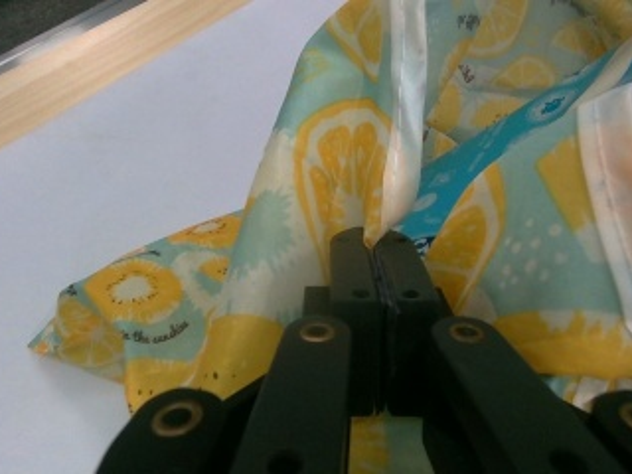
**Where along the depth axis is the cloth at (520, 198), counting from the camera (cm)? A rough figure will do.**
~9 cm

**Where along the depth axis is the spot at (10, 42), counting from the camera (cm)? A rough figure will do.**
~109 cm

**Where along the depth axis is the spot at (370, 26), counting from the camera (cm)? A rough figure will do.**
~12 cm

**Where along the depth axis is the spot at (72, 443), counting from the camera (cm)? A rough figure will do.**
~27 cm

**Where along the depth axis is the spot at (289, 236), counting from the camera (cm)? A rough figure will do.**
~11 cm

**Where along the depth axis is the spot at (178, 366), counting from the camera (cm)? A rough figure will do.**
~23 cm

